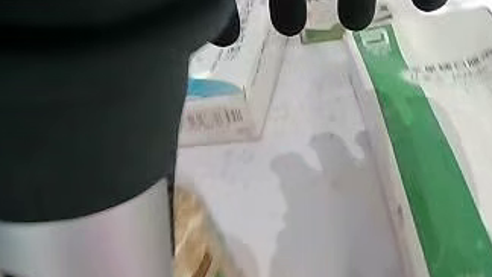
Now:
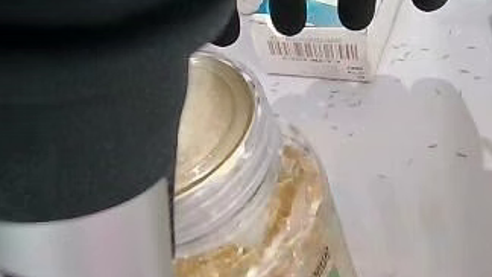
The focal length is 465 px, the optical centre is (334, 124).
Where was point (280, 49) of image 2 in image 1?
hidden
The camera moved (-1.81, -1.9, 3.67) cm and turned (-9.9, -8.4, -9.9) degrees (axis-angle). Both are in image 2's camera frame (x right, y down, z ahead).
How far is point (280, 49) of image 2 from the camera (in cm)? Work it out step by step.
In image 1: hidden, so can't triangulate
Estimated depth ~ 20.6 cm
